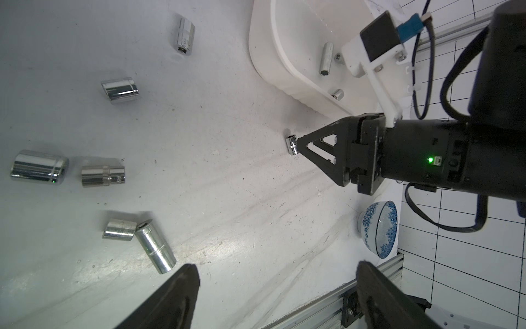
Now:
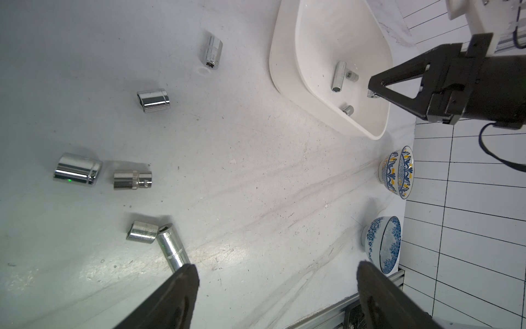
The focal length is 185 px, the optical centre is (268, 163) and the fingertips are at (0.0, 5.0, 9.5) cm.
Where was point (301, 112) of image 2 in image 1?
[288, 98]
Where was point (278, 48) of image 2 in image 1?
[256, 31]
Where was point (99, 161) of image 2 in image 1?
[64, 158]
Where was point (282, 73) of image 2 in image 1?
[263, 57]
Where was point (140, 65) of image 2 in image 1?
[102, 52]
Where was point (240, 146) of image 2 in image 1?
[222, 136]
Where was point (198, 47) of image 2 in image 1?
[168, 31]
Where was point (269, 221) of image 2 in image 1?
[259, 212]
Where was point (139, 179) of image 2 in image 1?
[110, 175]
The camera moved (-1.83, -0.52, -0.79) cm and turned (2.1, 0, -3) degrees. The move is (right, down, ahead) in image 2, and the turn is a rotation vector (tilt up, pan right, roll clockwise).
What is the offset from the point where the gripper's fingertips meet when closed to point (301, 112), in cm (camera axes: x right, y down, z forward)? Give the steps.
Same point in image 1: (288, 98)
Lens distortion: small, but non-square pixels can throw off triangulation
Depth by eye ≈ 29.3 cm
Right of the camera ≈ 5.2 cm
Down from the camera ≈ -7.6 cm
Offset = (right, down, depth) − fingertips = (5.2, -7.6, 29.3) − (0.0, 5.0, 9.5) = (5.2, -12.6, 19.8) cm
Would closing now pinch that exact spot? no
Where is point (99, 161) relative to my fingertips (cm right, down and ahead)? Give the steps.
Same point in image 1: (64, 158)
Lens distortion: small
With the camera's turn undone = (64, 158) rotated by (-2.1, 0, 3) degrees = (65, 154)
Parallax in x = 65 − 99 = -34 px
Pixels from centre = 65 − 268 = -203 px
Depth = (focal length × move right − pixels from centre × move ahead) ÷ parallax = (185 × (-1.83) − (-203) × (-0.79)) ÷ (-34) = (-338.55 − 160.37) ÷ (-34) = -498.92 ÷ (-34) = 14.7 cm
Right of the camera ≈ -13.6 cm
Down from the camera ≈ -0.2 cm
Offset = (right, down, depth) − fingertips = (-13.6, -0.2, 14.7) − (0.0, 5.0, 9.5) = (-13.6, -5.2, 5.2) cm
Would closing now pinch that exact spot? no
